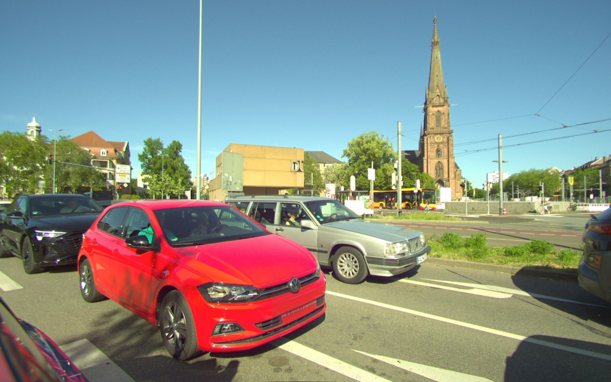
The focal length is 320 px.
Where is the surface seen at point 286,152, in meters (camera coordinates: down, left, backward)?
(-4.38, 1.71, -38.61)

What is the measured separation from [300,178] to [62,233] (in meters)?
33.2

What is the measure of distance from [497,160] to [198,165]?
26080 millimetres

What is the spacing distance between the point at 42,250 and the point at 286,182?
107 feet

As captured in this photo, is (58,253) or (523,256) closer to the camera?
(58,253)

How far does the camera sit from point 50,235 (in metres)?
6.37

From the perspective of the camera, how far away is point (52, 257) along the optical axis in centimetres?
618

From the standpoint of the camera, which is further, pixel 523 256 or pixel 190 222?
pixel 523 256

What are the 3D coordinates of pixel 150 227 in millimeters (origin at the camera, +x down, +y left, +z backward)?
(476, 1944, -4107)

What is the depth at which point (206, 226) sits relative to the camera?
4.66 m

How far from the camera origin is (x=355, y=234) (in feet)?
17.0

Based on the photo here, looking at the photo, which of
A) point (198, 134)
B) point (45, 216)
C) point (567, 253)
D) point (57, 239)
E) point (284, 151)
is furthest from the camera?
point (284, 151)

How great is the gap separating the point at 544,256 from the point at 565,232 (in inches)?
334

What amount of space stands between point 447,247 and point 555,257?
2.33m

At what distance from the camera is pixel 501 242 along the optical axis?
10849 mm

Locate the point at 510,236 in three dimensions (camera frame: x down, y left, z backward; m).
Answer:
(1.76, -8.15, -12.33)

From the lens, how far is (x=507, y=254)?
24.6 ft

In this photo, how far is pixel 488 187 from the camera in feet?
102

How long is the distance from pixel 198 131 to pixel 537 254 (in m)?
13.4

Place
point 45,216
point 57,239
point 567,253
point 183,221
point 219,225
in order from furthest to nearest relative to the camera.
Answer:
point 567,253, point 45,216, point 57,239, point 183,221, point 219,225

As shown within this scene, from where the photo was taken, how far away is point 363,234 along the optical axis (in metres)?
5.13

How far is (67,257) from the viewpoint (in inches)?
248

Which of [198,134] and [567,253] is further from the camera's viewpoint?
[198,134]
